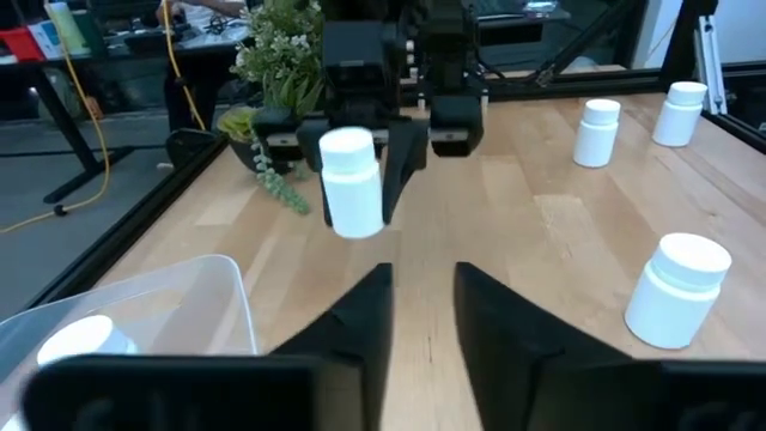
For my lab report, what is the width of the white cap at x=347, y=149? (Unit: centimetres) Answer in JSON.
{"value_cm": 3.5}

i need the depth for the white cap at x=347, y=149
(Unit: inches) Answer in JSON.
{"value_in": 9.8}

